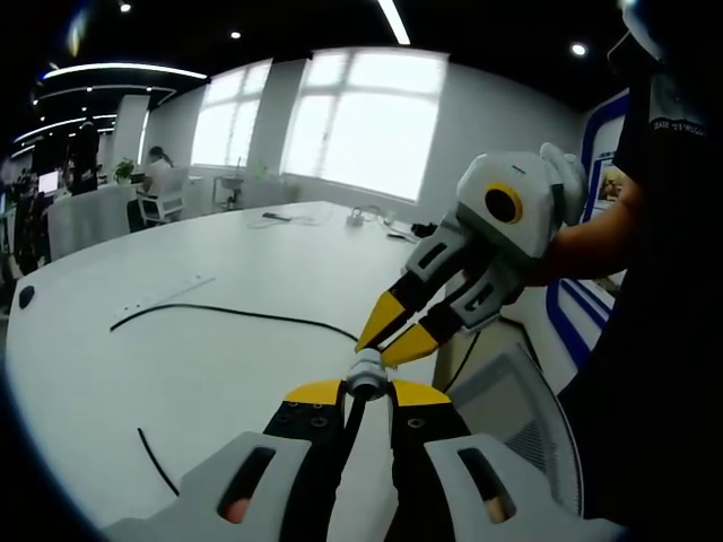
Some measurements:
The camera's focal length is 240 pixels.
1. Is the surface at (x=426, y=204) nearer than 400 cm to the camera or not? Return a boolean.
true
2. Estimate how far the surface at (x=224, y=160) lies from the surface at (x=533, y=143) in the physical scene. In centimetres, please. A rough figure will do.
approximately 422 cm
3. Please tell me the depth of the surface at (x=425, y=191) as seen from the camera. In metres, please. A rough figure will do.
approximately 2.22 m
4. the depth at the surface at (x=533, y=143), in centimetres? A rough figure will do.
approximately 164 cm
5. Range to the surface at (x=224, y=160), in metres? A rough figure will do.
approximately 3.08 m
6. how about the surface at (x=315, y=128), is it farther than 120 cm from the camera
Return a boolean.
true
